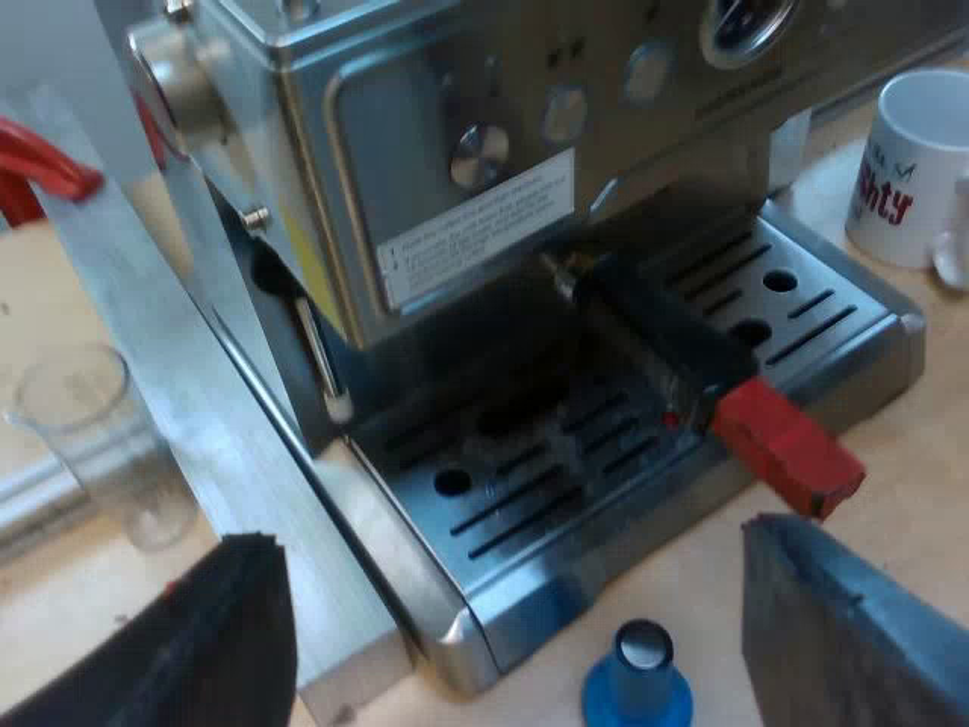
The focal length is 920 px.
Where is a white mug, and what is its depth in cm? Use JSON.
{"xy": [916, 167], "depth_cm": 54.6}
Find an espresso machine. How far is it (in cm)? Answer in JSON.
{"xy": [454, 167], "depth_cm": 25.7}
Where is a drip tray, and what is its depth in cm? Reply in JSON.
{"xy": [530, 523], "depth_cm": 43.8}
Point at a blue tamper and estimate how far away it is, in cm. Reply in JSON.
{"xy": [639, 677], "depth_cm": 37.8}
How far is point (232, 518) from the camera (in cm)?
45.9
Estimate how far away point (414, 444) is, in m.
0.47
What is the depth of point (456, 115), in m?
0.25
